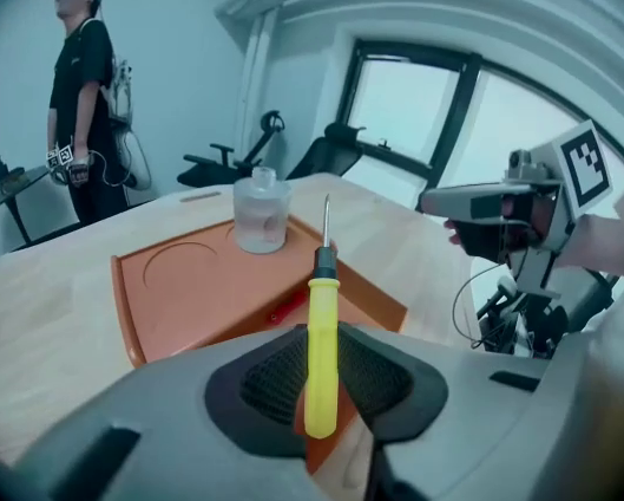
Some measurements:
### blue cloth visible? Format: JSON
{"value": false}

